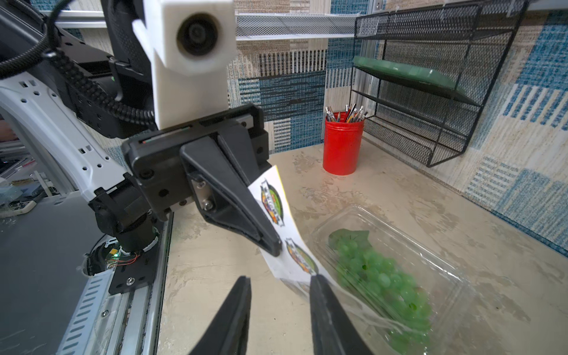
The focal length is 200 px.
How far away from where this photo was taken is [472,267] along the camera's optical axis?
1.196 ft

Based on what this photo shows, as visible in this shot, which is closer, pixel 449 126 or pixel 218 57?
pixel 218 57

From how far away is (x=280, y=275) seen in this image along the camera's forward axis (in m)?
0.131

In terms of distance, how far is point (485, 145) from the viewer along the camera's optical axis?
1.581 feet

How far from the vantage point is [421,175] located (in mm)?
602

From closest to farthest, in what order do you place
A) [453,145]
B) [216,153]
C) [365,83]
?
[216,153] < [453,145] < [365,83]

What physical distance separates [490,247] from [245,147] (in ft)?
1.743

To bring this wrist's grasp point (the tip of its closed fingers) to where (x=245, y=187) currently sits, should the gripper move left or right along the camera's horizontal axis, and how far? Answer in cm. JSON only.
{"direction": "left", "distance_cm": 2.2}

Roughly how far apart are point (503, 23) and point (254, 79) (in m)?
0.586

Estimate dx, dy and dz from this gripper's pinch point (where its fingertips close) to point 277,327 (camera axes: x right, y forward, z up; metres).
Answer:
(-0.006, 0.208, -0.164)

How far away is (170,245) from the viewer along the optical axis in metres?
0.434

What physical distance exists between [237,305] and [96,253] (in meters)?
0.517

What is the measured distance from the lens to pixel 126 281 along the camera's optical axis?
1.190 ft

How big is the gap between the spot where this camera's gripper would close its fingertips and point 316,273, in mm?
19

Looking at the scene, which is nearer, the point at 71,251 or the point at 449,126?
the point at 71,251

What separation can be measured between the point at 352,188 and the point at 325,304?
52.7 centimetres

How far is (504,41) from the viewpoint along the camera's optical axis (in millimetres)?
399

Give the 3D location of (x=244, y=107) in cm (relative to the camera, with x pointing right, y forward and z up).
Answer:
(-3.0, 16.4, 5.3)

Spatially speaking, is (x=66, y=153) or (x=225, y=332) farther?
(x=66, y=153)

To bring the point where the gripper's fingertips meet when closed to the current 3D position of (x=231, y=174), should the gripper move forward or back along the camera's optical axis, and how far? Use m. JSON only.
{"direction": "forward", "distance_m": 0.028}

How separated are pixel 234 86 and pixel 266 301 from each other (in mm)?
576

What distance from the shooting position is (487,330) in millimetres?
289

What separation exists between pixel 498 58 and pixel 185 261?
753mm

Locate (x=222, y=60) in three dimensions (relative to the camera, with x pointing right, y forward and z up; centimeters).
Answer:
(-3.1, 10.6, 5.7)

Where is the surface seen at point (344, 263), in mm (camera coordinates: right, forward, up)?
(113, 354, -145)

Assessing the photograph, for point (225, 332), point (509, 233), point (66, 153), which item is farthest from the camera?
point (509, 233)

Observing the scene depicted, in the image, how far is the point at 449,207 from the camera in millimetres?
486
